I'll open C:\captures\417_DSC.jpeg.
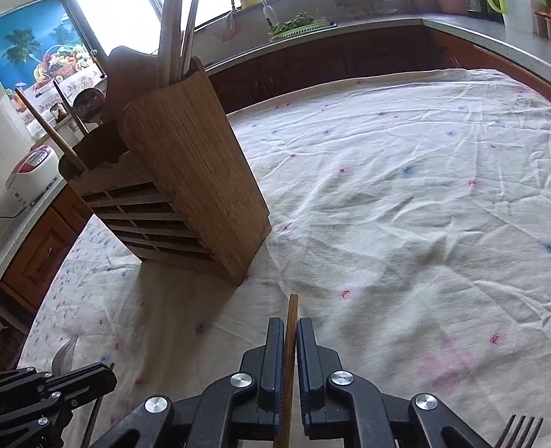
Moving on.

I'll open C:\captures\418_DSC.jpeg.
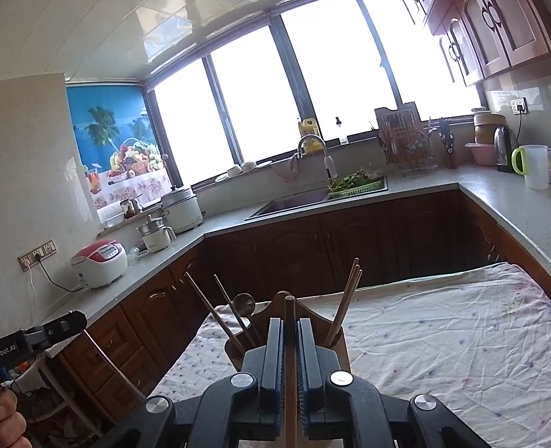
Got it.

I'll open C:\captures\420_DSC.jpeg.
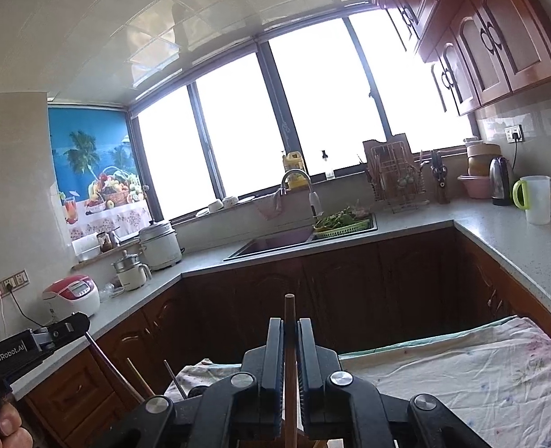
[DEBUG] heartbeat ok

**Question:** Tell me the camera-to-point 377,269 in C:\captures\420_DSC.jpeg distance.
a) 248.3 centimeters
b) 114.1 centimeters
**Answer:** b) 114.1 centimeters

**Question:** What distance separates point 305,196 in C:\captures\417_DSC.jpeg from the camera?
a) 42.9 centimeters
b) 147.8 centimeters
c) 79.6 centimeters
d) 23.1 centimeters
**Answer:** d) 23.1 centimeters

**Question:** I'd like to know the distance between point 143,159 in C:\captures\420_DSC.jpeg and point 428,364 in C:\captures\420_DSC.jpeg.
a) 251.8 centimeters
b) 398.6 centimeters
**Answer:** a) 251.8 centimeters

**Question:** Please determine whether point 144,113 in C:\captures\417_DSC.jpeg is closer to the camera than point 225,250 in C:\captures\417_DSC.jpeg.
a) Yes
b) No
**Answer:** a) Yes

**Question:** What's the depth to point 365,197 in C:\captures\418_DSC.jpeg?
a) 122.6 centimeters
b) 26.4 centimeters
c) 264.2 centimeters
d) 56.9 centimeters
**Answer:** a) 122.6 centimeters

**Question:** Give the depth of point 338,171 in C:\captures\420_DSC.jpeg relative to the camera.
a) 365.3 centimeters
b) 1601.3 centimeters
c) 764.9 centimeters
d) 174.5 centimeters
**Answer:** d) 174.5 centimeters

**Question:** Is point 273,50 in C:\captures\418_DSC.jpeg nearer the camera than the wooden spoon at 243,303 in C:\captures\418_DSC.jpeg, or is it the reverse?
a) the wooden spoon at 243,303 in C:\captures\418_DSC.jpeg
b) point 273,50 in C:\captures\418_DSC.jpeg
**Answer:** a) the wooden spoon at 243,303 in C:\captures\418_DSC.jpeg

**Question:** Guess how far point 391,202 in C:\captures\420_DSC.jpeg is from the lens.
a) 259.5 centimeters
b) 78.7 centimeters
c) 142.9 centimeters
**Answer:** c) 142.9 centimeters

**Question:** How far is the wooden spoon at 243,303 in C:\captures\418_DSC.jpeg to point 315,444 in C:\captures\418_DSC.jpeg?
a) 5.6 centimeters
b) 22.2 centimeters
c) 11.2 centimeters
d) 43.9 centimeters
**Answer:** b) 22.2 centimeters

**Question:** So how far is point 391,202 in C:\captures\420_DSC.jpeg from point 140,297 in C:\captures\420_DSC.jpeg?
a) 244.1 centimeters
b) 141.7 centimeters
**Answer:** b) 141.7 centimeters

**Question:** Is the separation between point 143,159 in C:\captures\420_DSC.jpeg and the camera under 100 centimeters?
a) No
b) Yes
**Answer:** a) No

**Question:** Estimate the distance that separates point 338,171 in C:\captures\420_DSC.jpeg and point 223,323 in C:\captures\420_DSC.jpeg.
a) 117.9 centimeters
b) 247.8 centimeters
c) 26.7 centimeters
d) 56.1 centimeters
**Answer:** a) 117.9 centimeters

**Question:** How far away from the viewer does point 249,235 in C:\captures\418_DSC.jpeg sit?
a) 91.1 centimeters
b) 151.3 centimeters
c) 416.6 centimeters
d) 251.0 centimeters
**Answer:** b) 151.3 centimeters

